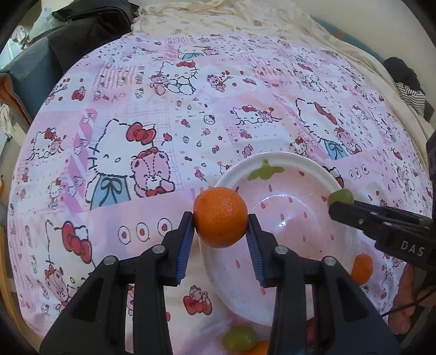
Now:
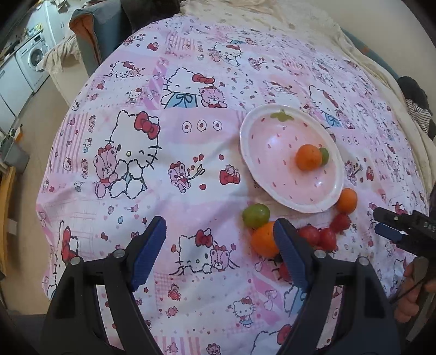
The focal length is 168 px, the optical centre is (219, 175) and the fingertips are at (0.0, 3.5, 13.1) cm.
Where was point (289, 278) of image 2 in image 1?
out of view
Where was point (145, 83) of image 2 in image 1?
[65, 168]
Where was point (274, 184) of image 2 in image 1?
[262, 290]
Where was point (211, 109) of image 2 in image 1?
[151, 200]
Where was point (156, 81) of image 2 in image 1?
[78, 157]
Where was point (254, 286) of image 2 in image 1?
out of view
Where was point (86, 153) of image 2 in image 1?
[36, 273]
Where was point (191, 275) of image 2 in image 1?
out of view
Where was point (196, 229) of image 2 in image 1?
out of view
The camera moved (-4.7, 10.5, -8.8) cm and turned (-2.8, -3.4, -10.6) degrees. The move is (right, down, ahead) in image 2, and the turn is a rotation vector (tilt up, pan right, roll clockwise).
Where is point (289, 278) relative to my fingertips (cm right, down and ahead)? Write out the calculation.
In image 1: out of view, so can't triangulate
Depth by eye: about 15.5 cm
Right of the camera: about 8.1 cm
Down from the camera: about 11.8 cm
From the fingertips = (right, down, depth) - fingertips = (8.1, 11.8, 15.5) - (0.0, 3.5, 13.1) = (8.1, 8.3, 2.4) cm
Would the fingertips close on that exact spot? no
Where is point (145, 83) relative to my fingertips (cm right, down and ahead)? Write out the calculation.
In image 1: (65, 168)
Lens distortion: too large to triangulate
Depth by eye: about 23.8 cm
Right of the camera: about -12.6 cm
Down from the camera: about -15.6 cm
From the fingertips = (right, down, depth) - fingertips = (-12.6, -15.6, 23.8) - (0.0, 3.5, 13.1) = (-12.6, -19.1, 10.7) cm
Would the fingertips close on that exact spot? no
